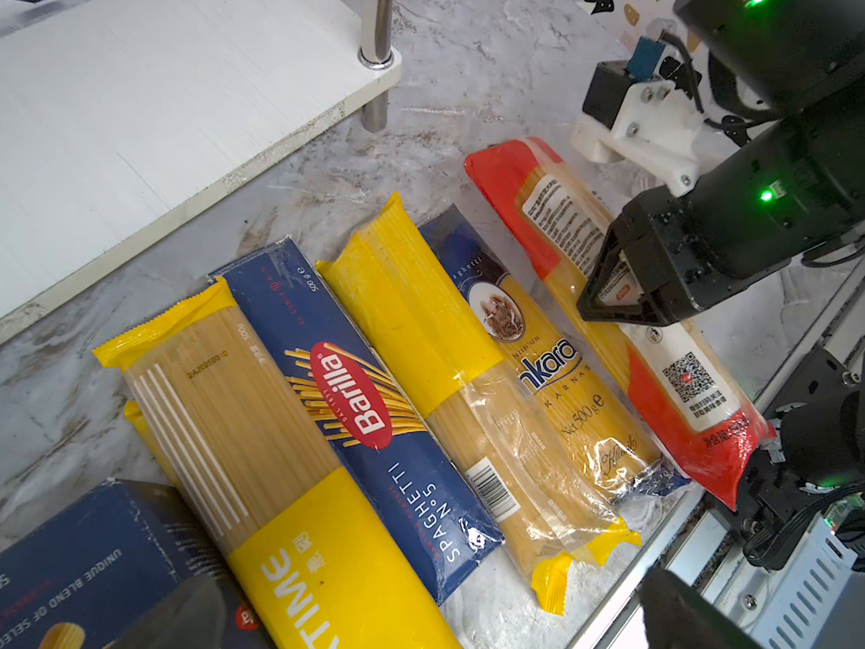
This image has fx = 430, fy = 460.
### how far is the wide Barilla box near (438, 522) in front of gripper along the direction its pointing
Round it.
0.14 m along the approach axis.

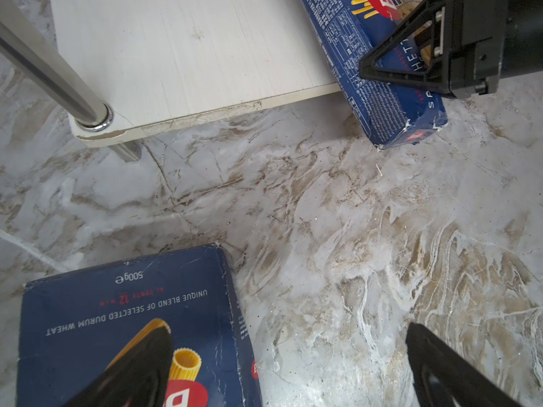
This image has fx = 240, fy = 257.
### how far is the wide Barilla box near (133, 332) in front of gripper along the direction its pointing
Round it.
0.05 m along the approach axis.

